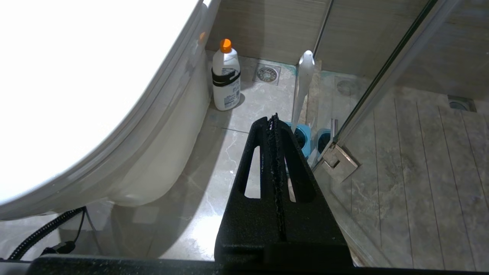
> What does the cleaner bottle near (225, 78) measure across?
8.4cm.
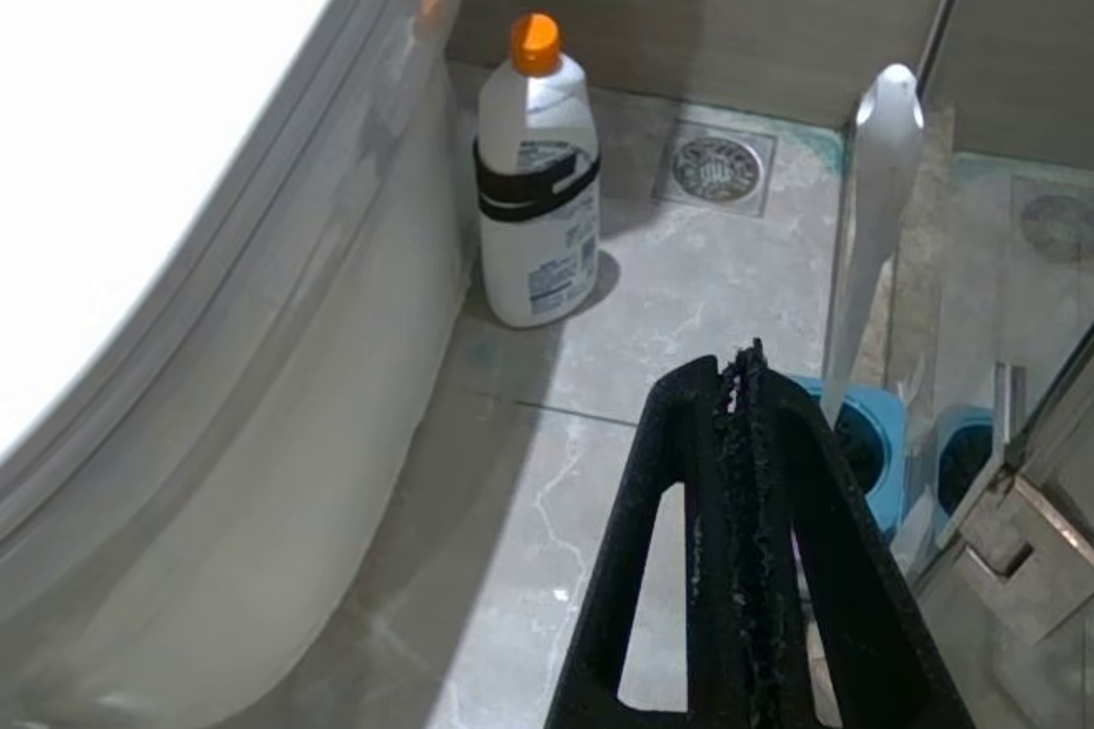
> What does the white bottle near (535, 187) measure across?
8.5cm.
